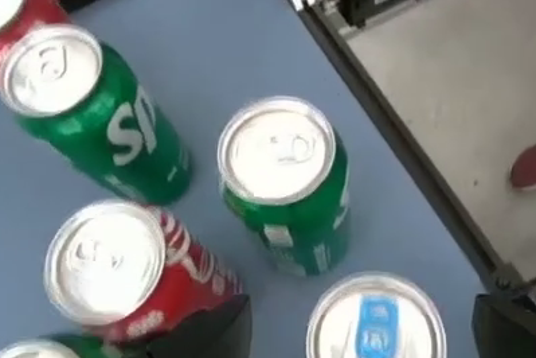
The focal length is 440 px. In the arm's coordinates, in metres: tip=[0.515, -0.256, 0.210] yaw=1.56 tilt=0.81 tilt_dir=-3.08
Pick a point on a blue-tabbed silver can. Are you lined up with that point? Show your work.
Blue-tabbed silver can: pixel (375, 345)
Going straight down, the gripper lands at: (363, 357)
Error right in the picture ≈ 0.005 m
Error up in the picture ≈ 0.003 m
Picture right, in the arm's axes = (cos(yaw), sin(yaw)) = (cos(1.56), sin(1.56)) = (0.011, 1.000)
Picture up, in the arm's axes = (-sin(yaw), cos(yaw)) = (-1.000, 0.011)
Move = error right × picture right + error up × picture up = 0.005 × (0.011, 1.000) + 0.003 × (-1.000, 0.011) = (-0.003, 0.005) m
Target = tip + move = (0.515, -0.256) + (-0.003, 0.005) = (0.512, -0.251) m
Length of the move = √((-0.003)² + 0.005²) = 0.006 m
Lined up (within 0.02 m)? 0.006 < 0.02, so yes
